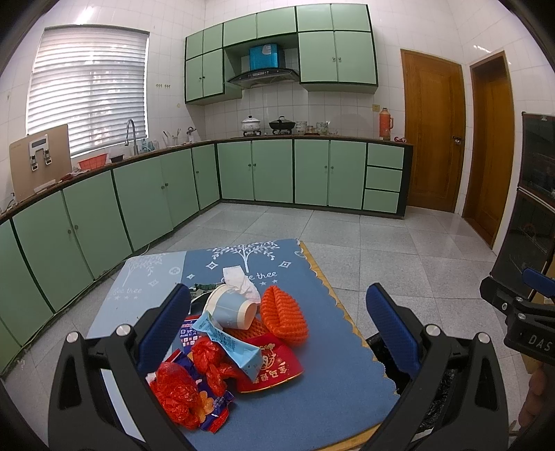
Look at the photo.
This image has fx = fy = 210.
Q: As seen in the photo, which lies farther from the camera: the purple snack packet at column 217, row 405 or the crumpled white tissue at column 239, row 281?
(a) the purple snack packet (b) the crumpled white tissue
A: b
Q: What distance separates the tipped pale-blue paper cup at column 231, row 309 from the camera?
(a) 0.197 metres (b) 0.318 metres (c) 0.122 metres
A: b
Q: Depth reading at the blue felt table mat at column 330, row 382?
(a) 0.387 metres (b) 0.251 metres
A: b
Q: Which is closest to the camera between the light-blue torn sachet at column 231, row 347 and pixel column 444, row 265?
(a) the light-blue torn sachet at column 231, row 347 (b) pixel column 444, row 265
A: a
